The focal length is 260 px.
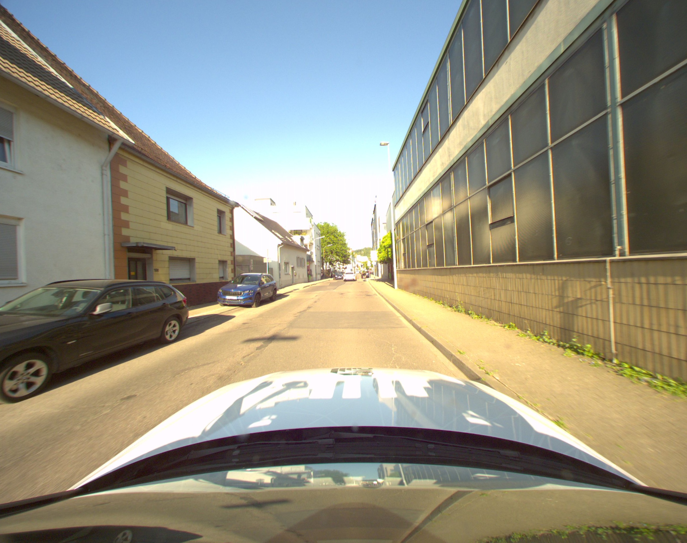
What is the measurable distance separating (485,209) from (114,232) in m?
11.6

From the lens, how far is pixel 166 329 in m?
6.18

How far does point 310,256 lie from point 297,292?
2020 centimetres

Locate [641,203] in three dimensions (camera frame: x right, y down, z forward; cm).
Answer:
(354, -79, 311)

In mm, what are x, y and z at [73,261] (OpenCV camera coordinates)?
(-7953, -234, 7446)

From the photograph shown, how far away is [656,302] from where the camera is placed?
9.42 ft

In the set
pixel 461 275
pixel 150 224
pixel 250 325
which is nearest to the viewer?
pixel 461 275

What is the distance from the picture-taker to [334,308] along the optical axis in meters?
10.9

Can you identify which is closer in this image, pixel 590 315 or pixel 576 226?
pixel 590 315

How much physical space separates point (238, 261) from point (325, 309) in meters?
11.9

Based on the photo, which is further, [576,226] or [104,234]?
[104,234]

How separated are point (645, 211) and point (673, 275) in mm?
842

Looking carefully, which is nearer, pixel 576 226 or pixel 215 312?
pixel 576 226

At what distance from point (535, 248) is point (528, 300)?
979 millimetres

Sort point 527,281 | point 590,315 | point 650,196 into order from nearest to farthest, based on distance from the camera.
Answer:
point 650,196 < point 590,315 < point 527,281

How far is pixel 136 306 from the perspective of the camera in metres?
6.31

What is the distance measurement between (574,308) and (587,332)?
1.20 ft

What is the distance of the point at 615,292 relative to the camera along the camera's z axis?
330 centimetres

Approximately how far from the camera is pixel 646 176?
3.03 m

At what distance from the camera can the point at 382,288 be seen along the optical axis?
20030 mm

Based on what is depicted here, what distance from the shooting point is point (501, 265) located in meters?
5.70

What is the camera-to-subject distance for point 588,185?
147 inches

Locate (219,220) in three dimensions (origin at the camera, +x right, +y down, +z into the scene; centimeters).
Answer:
(-799, -303, 1594)
